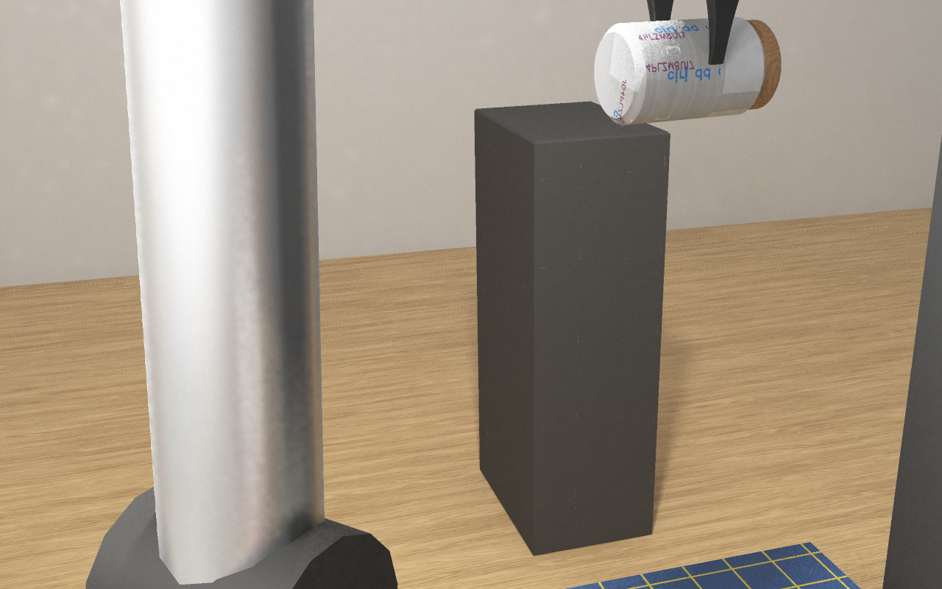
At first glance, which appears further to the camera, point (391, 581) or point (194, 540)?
point (391, 581)

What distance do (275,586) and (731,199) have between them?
3.767 metres

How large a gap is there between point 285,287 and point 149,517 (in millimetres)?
134

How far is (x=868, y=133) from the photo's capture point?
4.054 m

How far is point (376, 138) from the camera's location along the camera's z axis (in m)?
3.617

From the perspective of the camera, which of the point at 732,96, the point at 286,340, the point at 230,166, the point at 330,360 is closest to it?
the point at 230,166

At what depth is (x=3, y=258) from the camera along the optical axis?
345.7 cm

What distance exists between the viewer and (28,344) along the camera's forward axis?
3.003 m

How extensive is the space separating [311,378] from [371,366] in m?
2.391

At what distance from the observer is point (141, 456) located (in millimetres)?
2355

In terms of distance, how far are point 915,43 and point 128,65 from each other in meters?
4.095

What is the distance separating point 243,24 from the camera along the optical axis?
37.7 cm

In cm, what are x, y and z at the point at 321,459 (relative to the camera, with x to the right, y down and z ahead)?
(-6.4, 7.1, 45.8)

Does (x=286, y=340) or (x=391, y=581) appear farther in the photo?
(x=391, y=581)

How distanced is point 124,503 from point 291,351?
1.898m

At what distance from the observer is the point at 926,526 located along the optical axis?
82.4cm

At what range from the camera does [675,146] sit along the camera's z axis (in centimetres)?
388.4

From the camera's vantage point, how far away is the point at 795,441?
2.372 metres

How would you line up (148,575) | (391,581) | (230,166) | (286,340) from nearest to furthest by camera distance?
1. (230,166)
2. (286,340)
3. (148,575)
4. (391,581)

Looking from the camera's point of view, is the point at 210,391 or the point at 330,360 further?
the point at 330,360

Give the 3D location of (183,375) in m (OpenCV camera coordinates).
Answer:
(-0.111, 0.031, 0.412)

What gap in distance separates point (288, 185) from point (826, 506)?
1930mm

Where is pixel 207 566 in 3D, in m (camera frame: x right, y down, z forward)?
(-0.107, 0.110, 0.432)
